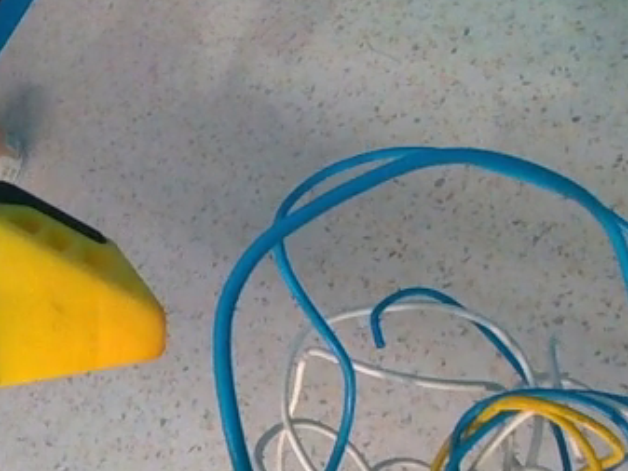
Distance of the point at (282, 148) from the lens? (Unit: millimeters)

398 millimeters or so.

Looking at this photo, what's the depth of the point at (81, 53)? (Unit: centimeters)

Somewhere near 55 centimeters.

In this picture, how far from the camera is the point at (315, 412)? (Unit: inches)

13 inches.

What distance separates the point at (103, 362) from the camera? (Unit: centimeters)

About 21 centimeters.

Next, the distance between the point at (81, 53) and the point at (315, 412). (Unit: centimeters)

Around 36 centimeters, point to point.

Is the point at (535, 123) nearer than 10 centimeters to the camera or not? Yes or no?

no

